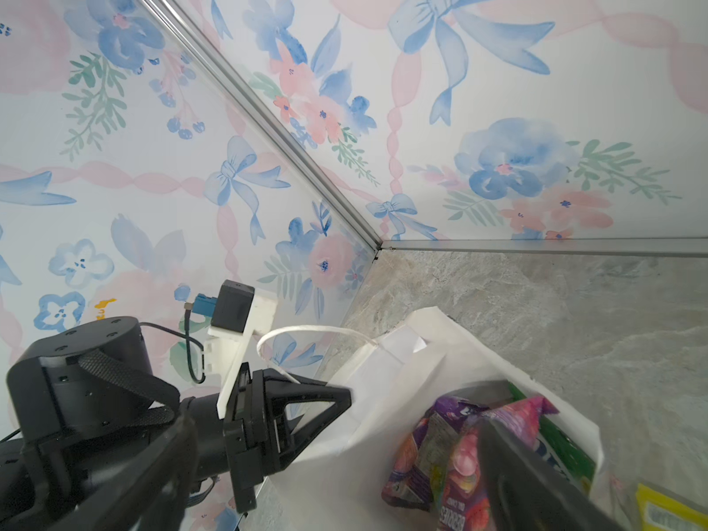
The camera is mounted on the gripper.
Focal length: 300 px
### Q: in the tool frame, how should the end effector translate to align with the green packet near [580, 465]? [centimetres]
19.5 centimeters to the right and 15.2 centimeters down, then it's aligned.

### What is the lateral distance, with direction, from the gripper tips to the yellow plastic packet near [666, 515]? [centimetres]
Roughly 28.8 centimeters to the right.

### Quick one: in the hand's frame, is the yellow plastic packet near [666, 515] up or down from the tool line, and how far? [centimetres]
The up/down move of the end effector in its own frame that lines it up with the yellow plastic packet near [666, 515] is 21.0 centimeters down.

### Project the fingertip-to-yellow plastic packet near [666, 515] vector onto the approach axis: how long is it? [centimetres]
Roughly 7.6 centimeters ahead of the tips.

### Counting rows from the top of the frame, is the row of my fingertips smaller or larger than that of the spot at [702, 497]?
The row number is smaller for the fingertips.

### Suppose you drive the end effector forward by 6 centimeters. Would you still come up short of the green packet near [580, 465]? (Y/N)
Y.

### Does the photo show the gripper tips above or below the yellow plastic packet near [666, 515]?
The gripper tips appear above the yellow plastic packet near [666, 515] in the photo.

